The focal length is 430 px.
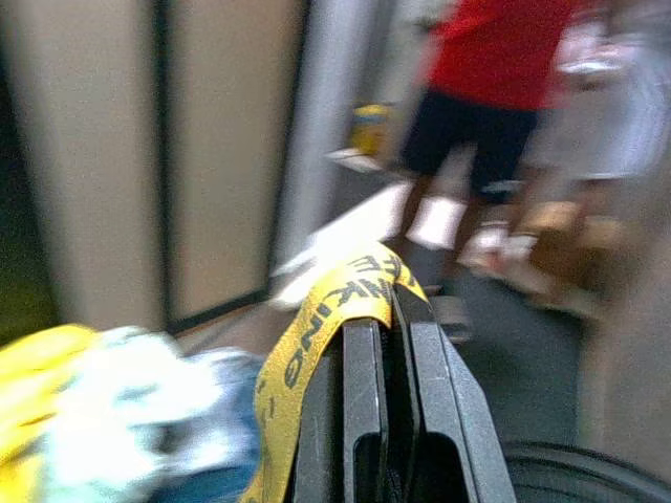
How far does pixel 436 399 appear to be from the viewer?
0.07 m

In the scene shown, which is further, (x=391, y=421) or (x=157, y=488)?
(x=157, y=488)

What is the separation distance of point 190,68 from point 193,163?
185 mm

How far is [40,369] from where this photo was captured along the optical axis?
36.2 centimetres

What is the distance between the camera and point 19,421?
0.981 ft

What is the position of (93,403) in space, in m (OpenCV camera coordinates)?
(-0.168, 0.107, 0.294)

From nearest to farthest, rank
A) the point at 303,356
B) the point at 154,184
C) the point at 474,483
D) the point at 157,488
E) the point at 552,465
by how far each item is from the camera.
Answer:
the point at 474,483 → the point at 303,356 → the point at 157,488 → the point at 552,465 → the point at 154,184

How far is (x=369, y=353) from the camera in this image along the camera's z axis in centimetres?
7.7

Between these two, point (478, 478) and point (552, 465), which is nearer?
point (478, 478)

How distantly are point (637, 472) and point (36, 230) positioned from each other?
1.840 ft

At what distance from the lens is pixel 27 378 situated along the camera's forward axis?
0.35 m

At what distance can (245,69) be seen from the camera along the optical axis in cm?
85.6

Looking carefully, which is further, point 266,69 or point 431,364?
point 266,69

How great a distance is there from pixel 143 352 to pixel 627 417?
104.3cm

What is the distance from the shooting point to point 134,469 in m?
0.25

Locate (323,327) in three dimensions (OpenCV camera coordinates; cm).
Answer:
(-0.2, 1.6, 8.6)

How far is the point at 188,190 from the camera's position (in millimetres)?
888

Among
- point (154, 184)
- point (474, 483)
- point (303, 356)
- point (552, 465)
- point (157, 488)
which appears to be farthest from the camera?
point (154, 184)

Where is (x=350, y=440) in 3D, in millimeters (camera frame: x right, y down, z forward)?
(2, 28, 63)

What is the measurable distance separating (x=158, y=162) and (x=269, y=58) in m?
0.32

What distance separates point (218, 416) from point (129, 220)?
62.4 centimetres

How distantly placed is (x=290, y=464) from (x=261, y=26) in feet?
2.99

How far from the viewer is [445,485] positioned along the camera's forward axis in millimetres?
65
